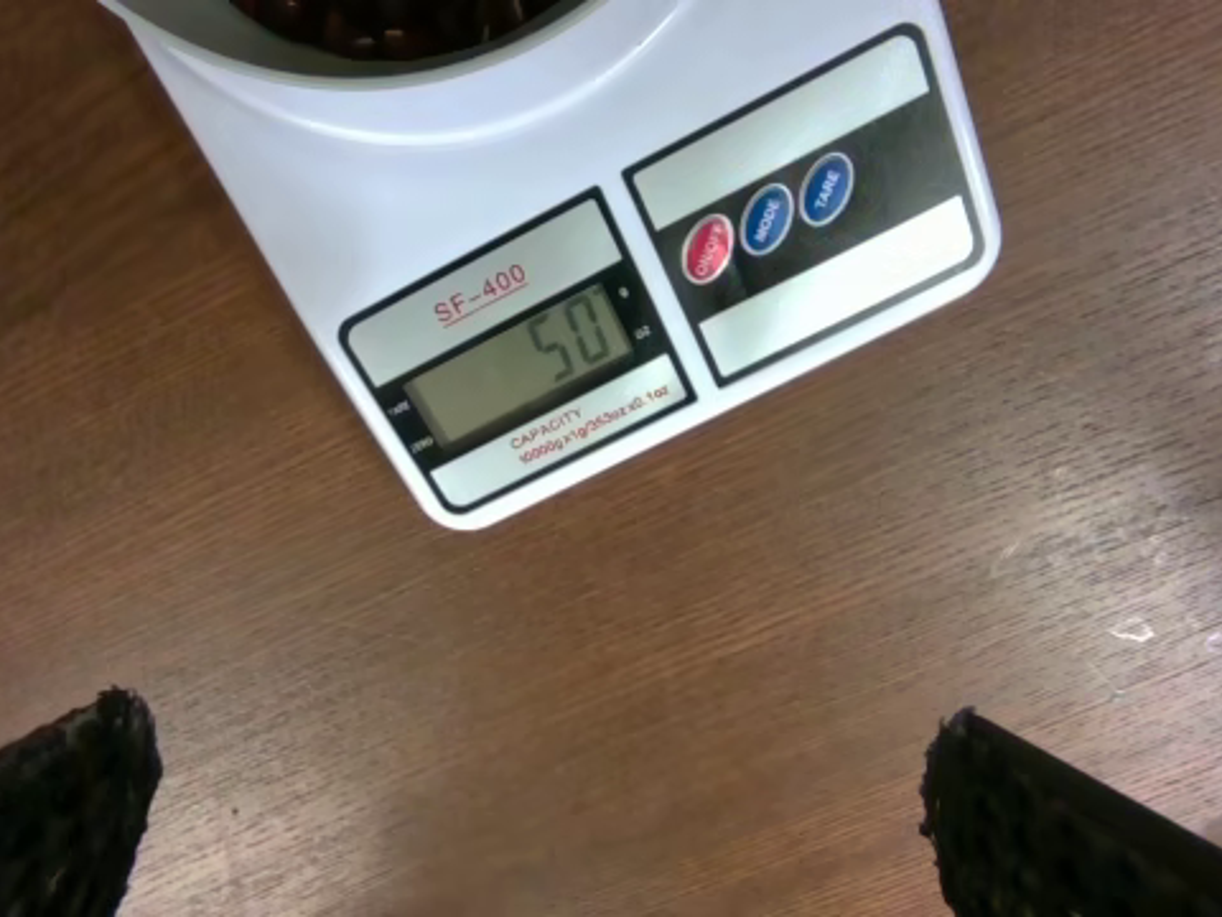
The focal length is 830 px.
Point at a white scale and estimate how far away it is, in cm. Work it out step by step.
Location: (591, 225)
Edge pixels: (271, 264), (991, 264)
Size in the image = 991 − 271 = 720 px
Real size ≈ 16.5 cm
Depth = focal length × real size / size in the image = 830 × 16.5 / 720 = 19.0 cm
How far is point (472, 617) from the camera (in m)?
0.235
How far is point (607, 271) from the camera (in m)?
0.189
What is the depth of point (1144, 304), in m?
0.208
